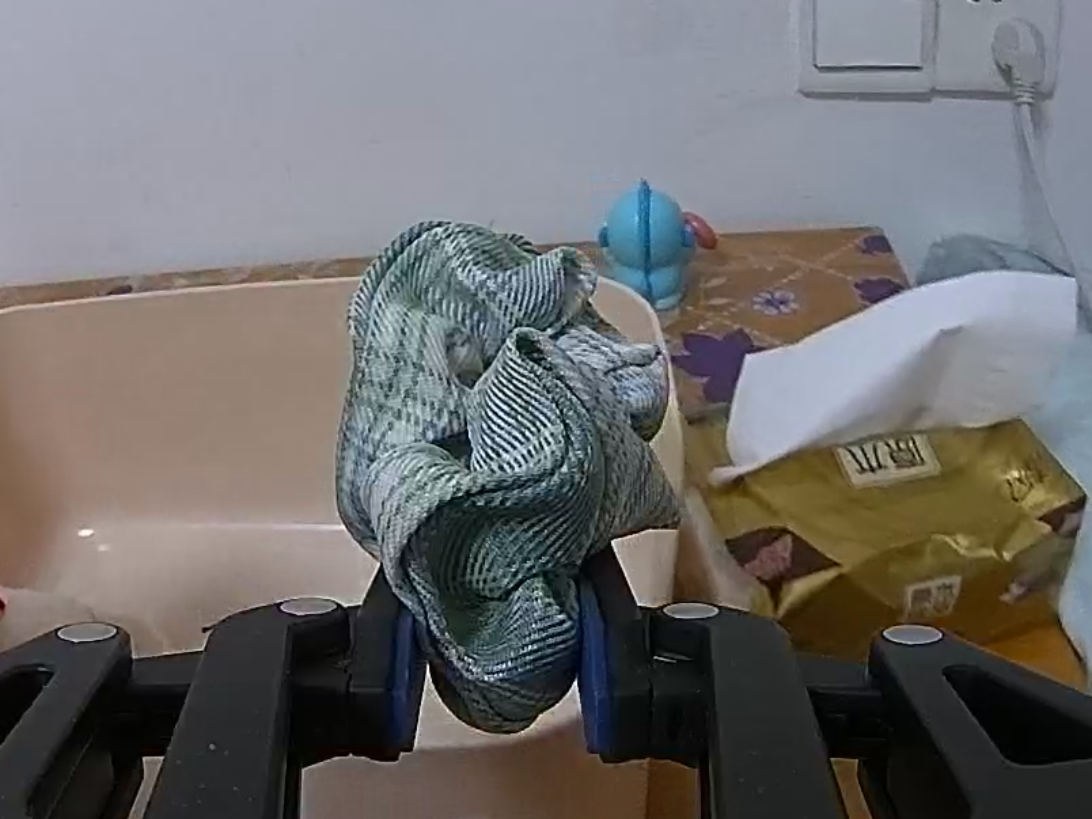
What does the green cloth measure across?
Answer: 43 mm.
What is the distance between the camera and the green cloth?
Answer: 121 mm.
